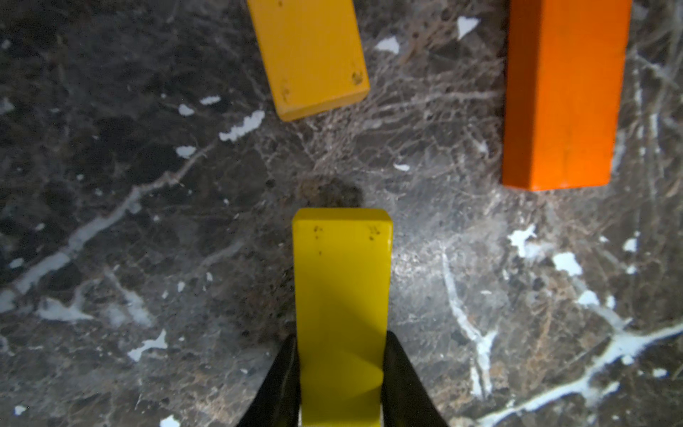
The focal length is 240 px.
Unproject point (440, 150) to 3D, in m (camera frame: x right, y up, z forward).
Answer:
(0.040, 0.020, 0.091)

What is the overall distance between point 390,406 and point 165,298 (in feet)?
0.297

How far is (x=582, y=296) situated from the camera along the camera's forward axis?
10.5 centimetres

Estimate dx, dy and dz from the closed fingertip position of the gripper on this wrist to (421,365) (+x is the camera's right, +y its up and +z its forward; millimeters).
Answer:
(38, -15, 11)

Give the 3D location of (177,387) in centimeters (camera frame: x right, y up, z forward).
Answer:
(-6.7, -7.2, 10.2)

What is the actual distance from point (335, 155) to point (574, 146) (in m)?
0.081

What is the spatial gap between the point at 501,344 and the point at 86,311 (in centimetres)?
17.4

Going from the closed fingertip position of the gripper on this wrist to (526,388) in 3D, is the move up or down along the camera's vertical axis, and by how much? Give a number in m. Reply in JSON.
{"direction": "down", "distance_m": 0.028}

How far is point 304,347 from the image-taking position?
0.080 meters

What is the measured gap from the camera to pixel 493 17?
0.085 meters

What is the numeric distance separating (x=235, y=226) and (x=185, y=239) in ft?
0.064

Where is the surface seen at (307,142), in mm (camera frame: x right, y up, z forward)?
(-10, 22, 88)

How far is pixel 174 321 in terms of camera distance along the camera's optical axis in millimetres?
97

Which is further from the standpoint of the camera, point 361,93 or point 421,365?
point 421,365

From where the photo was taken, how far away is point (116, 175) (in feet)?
0.284

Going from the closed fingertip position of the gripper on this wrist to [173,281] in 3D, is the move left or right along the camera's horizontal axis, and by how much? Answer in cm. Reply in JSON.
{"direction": "left", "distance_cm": 6.4}

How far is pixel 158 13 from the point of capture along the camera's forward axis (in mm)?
79

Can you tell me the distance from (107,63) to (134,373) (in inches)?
4.42

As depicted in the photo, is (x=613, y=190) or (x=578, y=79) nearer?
(x=578, y=79)

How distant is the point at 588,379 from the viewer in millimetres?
112

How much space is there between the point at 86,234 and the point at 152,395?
6.8cm

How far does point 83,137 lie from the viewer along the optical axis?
84mm

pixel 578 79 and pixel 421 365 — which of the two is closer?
pixel 578 79

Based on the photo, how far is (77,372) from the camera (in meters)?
0.098

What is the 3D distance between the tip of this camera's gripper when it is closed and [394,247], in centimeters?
4.2
